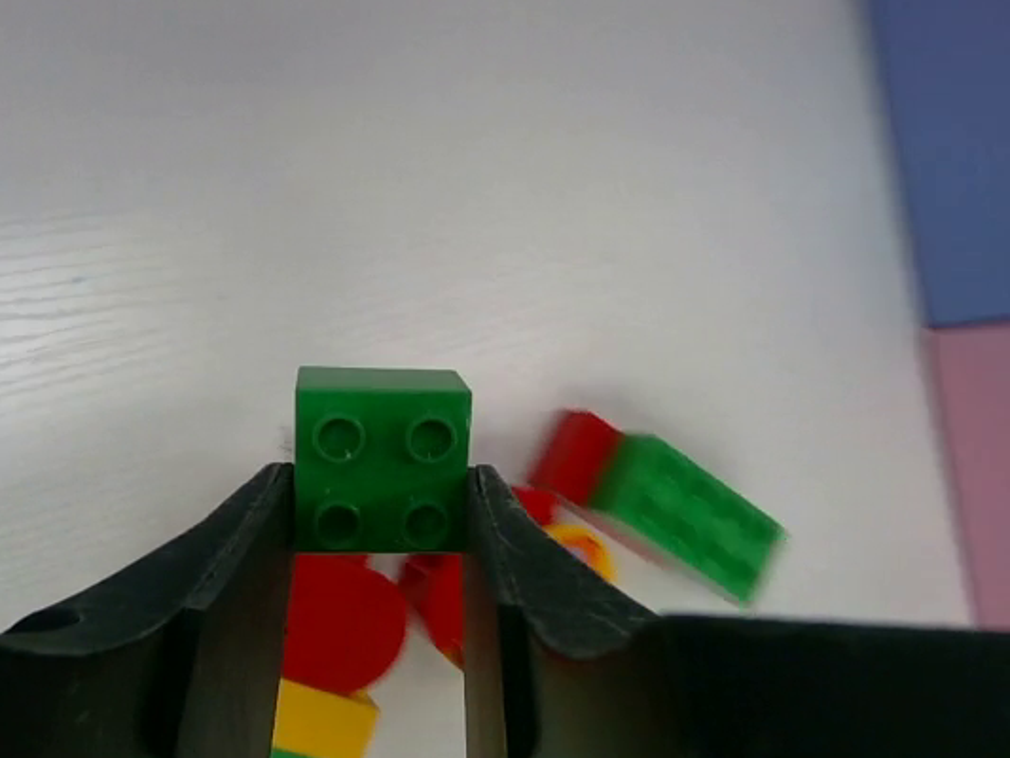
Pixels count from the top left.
> What distance separates the green brick at (381,434) from the camera?
13 cm
> Could a parallel gripper set to 1.2 cm close around the green brick at (381,434)? Reply YES or NO.
NO
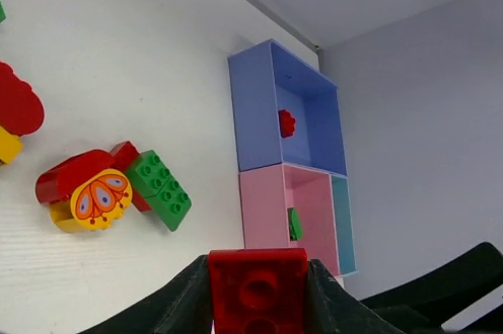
> What distance separates the green double brick at (151,179) from the camera?
37 cm
> Could a parallel gripper set to 7 cm close around the green double brick at (151,179)? Reply YES or NO.
YES
